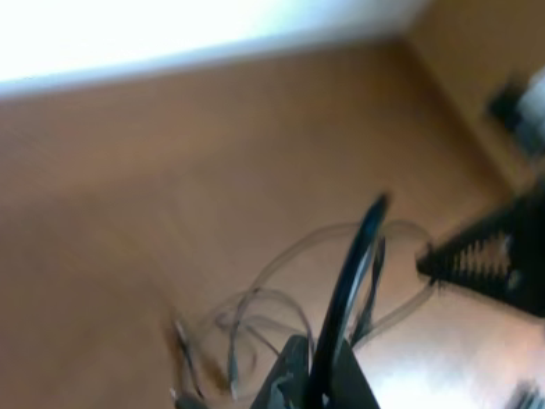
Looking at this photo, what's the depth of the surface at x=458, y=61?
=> around 0.978 m
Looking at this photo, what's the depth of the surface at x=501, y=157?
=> around 0.982 m
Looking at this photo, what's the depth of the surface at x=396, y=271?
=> around 0.713 m
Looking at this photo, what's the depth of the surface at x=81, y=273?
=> around 0.517 m
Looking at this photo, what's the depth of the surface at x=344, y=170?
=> around 0.767 m
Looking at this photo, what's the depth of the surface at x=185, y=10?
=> around 0.611 m
